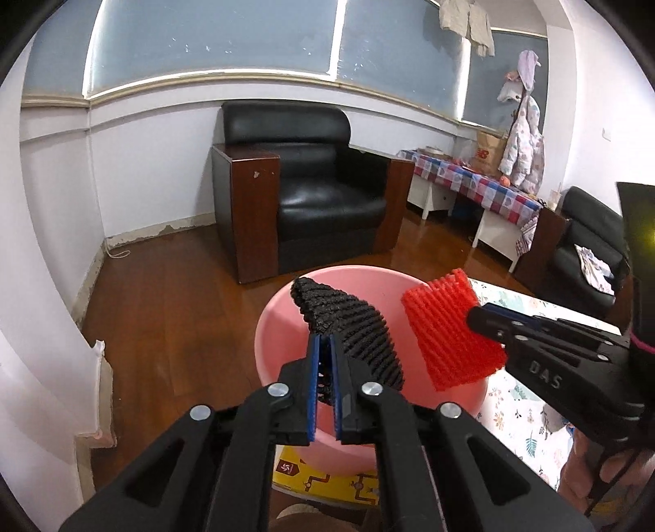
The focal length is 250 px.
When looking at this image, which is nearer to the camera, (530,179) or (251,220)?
(251,220)

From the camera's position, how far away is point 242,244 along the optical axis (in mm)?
949

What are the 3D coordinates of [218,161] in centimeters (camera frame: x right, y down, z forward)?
(-49.2, -53.2, 99.0)

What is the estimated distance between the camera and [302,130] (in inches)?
50.74

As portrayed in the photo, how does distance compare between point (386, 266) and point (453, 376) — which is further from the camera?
point (386, 266)

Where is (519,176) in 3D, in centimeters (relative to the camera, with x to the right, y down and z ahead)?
(150.7, -78.7, 141.9)

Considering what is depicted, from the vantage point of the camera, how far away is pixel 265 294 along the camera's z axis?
3.416ft

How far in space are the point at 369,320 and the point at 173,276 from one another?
1192mm

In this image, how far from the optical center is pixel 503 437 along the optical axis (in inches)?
6.31

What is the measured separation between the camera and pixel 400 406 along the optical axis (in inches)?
2.66

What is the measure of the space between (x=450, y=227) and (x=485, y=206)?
51.4 centimetres

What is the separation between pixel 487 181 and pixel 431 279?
87.5 centimetres

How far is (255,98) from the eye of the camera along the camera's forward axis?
3.856 ft

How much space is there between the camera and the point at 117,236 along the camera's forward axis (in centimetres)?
120.4

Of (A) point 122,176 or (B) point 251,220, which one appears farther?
(A) point 122,176

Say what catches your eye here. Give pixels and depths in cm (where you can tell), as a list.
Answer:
- black foam net (348,327)
- pink bin (283,311): 25.2 cm

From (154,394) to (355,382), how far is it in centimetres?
80.8

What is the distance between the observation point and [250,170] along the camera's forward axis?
0.794m
